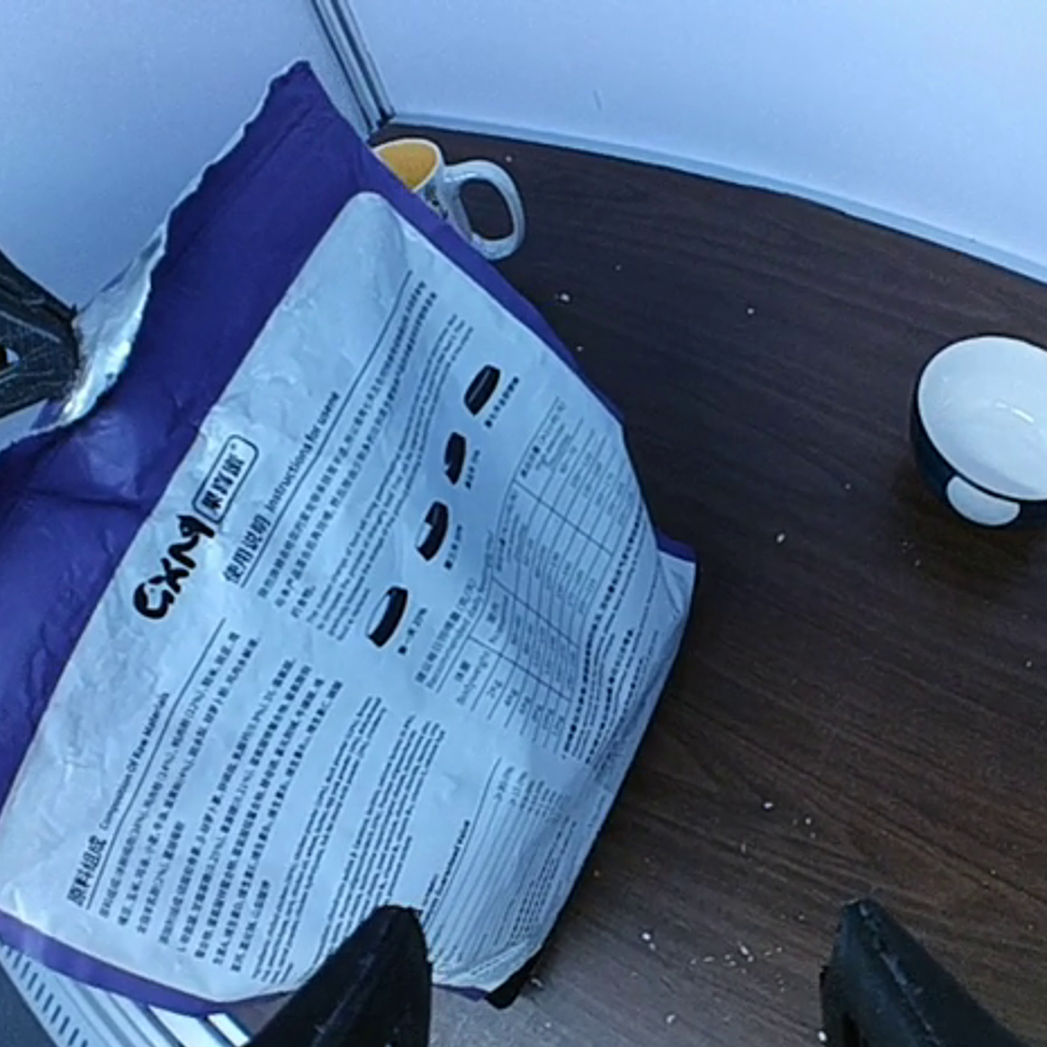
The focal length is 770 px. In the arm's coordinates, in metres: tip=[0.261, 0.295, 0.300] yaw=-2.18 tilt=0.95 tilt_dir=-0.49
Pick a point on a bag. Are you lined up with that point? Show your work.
Bag: at (293, 640)
Going straight down, the gripper lands at: (722, 937)
Error right in the image ≈ -0.102 m
Error up in the image ≈ 0.076 m
Image right, in the arm's axes = (cos(yaw), sin(yaw)) = (cos(-2.18), sin(-2.18)) = (-0.572, -0.820)
Image up, in the arm's axes = (-sin(yaw), cos(yaw)) = (0.820, -0.572)
Move = error right × image right + error up × image up = -0.102 × (-0.572, -0.820) + 0.076 × (0.820, -0.572) = (0.121, 0.040) m
Goal = tip + move = (0.261, 0.295) + (0.121, 0.040) = (0.382, 0.335) m
Distance to move = √(0.121² + 0.040²) = 0.127 m
Lined up (within 0.02 m)? 0.127 ≥ 0.02, so no
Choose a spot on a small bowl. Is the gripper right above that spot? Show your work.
Small bowl: at (1009, 428)
Going straight down, the gripper lands at: (722, 937)
Error right in the image ≈ 0.197 m
Error up in the image ≈ 0.263 m
Image right, in the arm's axes = (cos(yaw), sin(yaw)) = (cos(-2.18), sin(-2.18)) = (-0.572, -0.820)
Image up, in the arm's axes = (-sin(yaw), cos(yaw)) = (0.820, -0.572)
Move = error right × image right + error up × image up = 0.197 × (-0.572, -0.820) + 0.263 × (0.820, -0.572) = (0.103, -0.312) m
Goal = tip + move = (0.261, 0.295) + (0.103, -0.312) = (0.364, -0.017) m
Distance to move = √(0.103² + (-0.312)²) = 0.329 m
Lined up (within 0.02 m)? 0.329 ≥ 0.02, so no
